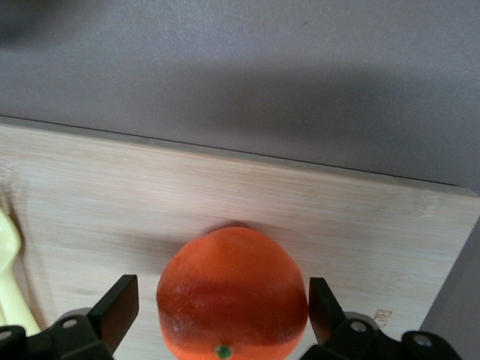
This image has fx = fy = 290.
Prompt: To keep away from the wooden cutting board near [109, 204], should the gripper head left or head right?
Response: Right

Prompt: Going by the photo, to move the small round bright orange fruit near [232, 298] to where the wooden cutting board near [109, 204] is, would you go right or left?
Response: Left

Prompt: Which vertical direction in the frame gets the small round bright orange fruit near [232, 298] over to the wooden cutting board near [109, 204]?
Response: Up

